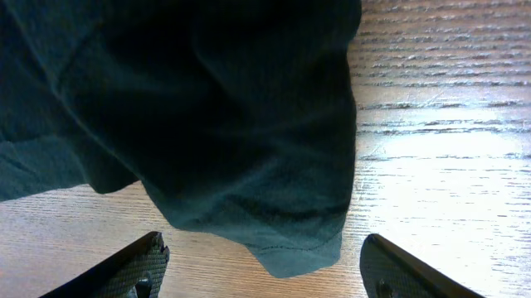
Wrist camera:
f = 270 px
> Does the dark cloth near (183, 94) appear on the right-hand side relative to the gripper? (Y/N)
N
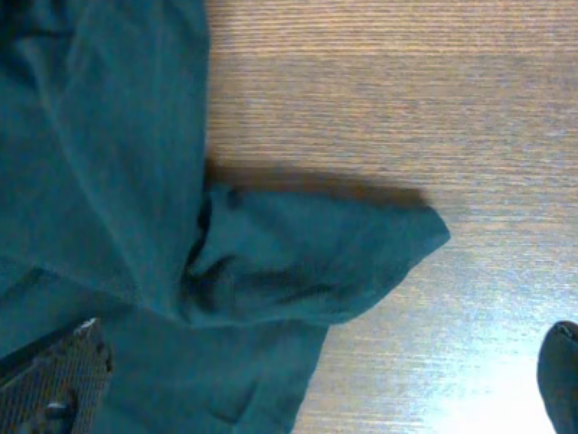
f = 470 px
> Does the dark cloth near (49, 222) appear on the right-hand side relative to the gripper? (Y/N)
N
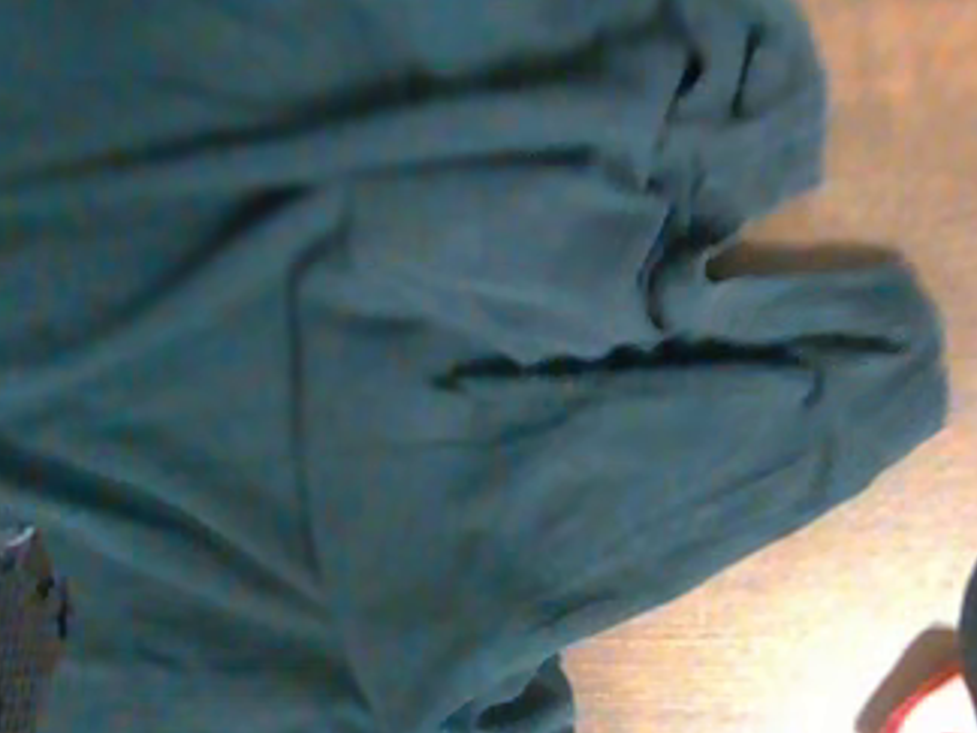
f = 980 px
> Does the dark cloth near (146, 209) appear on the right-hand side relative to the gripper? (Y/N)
N
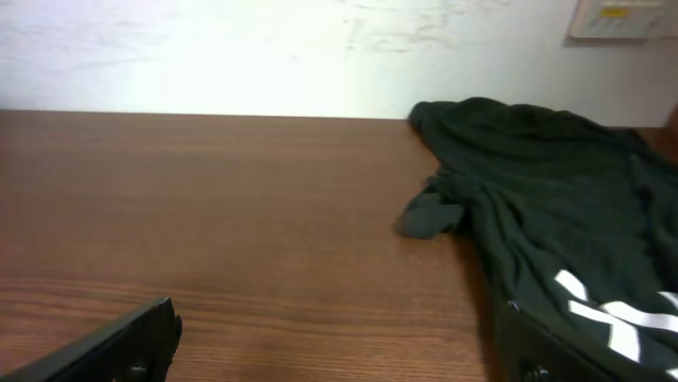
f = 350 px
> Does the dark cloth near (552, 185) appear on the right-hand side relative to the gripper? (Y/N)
Y
